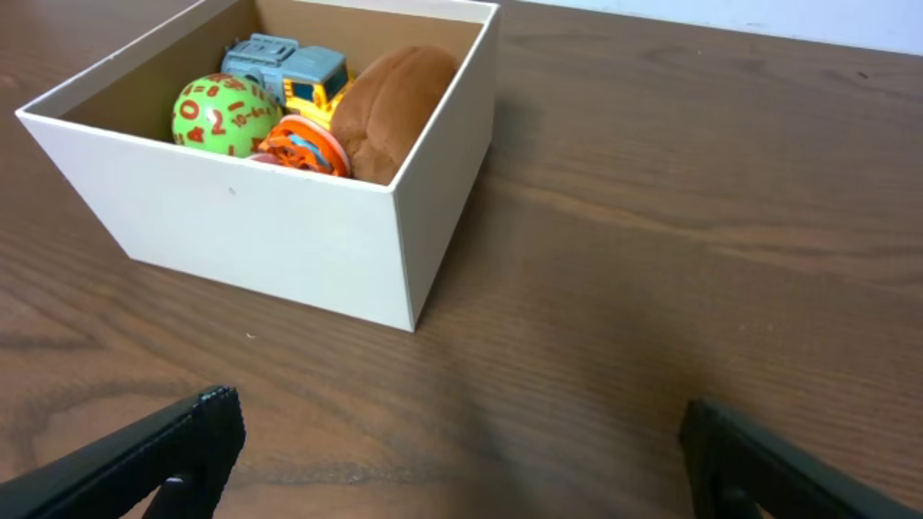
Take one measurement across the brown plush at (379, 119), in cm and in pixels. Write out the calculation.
True span ≈ 8.4 cm
Edge pixels: (352, 165), (423, 46)
Apparent span = √((423 − 352)² + (165 − 46)²) = 139 px
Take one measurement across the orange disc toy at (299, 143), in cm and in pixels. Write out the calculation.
True span ≈ 4.8 cm
Edge pixels: (272, 130), (348, 168)
Apparent span = √((348 − 272)² + (168 − 130)²) = 85 px
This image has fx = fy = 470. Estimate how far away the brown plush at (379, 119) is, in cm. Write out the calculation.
Depth = focal length × true span ÷ apparent span = 470 × 8.4 ÷ 139 = 28.4 cm
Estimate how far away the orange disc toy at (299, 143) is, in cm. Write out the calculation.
Depth = focal length × true span ÷ apparent span = 470 × 4.8 ÷ 85 = 26.5 cm
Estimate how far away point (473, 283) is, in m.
0.279
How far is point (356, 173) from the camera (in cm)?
27.0
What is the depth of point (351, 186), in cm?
18.0
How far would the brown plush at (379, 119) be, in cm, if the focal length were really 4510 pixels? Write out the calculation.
Depth = focal length × true span ÷ apparent span = 4510 × 8.4 ÷ 139 = 272.5 cm
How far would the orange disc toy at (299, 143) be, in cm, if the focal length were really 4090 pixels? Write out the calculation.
Depth = focal length × true span ÷ apparent span = 4090 × 4.8 ÷ 85 = 231.0 cm
